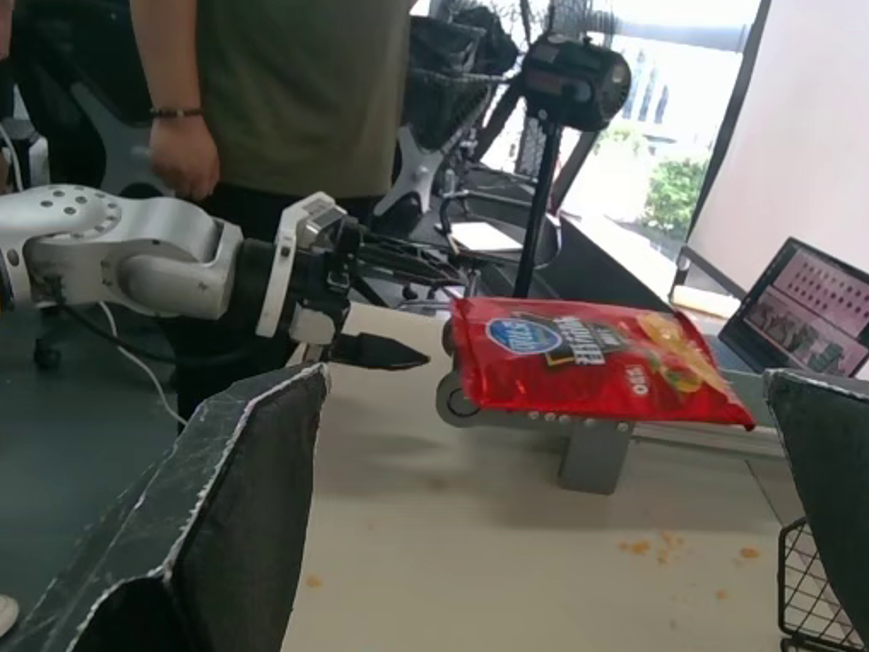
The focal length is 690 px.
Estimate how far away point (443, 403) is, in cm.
43.5
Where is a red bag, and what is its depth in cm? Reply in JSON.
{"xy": [532, 355], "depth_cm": 44.8}
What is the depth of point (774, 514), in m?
0.491
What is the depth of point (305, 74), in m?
0.907
